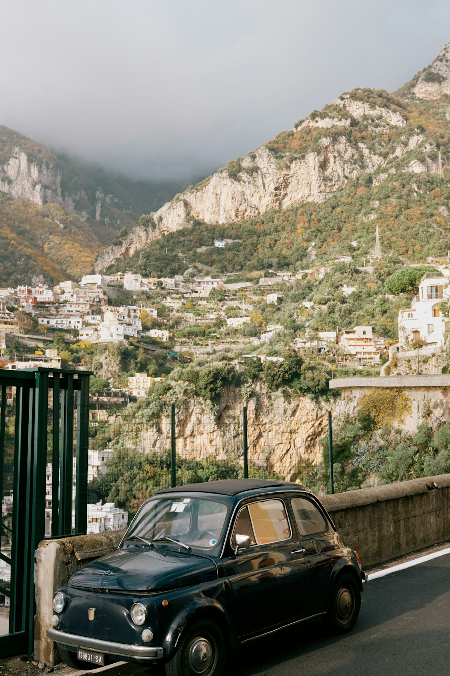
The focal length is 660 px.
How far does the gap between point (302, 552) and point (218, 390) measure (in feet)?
231

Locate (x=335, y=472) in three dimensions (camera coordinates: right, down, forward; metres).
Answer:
(5.28, 6.44, 31.71)

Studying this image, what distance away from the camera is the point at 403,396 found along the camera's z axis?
3267 cm

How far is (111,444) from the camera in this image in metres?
11.0

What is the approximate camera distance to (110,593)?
14.6ft

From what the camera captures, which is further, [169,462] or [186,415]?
[186,415]

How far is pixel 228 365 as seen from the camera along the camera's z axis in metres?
79.5

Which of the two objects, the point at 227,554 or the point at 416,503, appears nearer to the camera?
the point at 227,554

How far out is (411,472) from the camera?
90.0 ft

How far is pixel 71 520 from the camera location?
560 centimetres

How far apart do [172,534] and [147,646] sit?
3.29ft

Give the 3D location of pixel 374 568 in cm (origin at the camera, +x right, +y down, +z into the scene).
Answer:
(187, 288, 829)

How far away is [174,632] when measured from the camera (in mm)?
4214

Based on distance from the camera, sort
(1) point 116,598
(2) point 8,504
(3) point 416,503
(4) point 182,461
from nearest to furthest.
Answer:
(1) point 116,598 → (2) point 8,504 → (3) point 416,503 → (4) point 182,461

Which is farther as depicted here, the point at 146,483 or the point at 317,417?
the point at 317,417

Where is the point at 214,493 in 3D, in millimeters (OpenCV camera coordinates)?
(-78, 1205, 5137)

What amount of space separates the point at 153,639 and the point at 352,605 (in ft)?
7.51

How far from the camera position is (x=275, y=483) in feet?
18.4

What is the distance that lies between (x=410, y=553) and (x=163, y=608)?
582cm

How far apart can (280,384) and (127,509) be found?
6916 cm

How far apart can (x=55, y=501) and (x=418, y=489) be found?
5.69 meters

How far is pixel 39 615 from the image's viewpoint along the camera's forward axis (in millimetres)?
5142

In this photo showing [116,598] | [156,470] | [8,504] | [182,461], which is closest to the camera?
[116,598]
